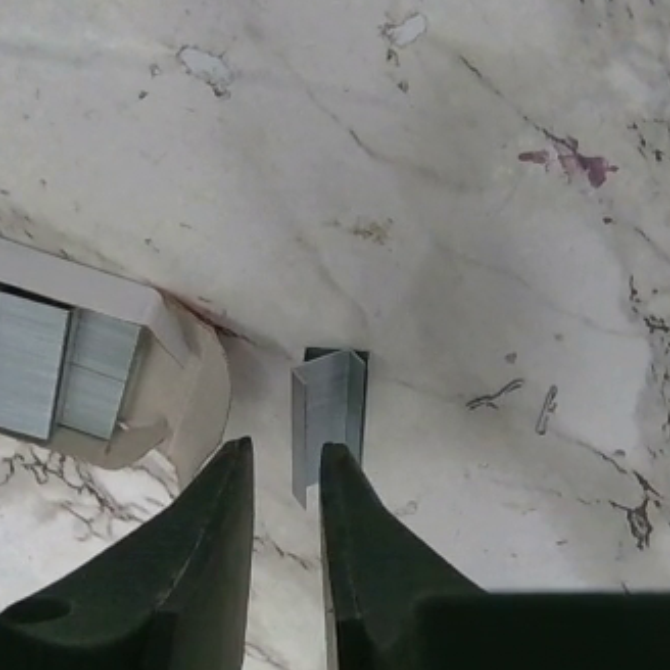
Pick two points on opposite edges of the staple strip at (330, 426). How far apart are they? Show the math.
Real span ≈ 1.4 cm
Opposite edges: (293, 426), (364, 426)
Span in pixels = 364 - 293 = 71 px
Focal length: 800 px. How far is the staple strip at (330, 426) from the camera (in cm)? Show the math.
Distance from the camera = focal length × real span / span in pixels = 800 × 1.4 / 71 = 15.8 cm
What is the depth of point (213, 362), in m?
0.15
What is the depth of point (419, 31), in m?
0.12
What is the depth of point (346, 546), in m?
0.10
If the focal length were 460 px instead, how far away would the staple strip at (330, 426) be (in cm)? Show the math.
Distance from the camera = focal length × real span / span in pixels = 460 × 1.4 / 71 = 9.1 cm
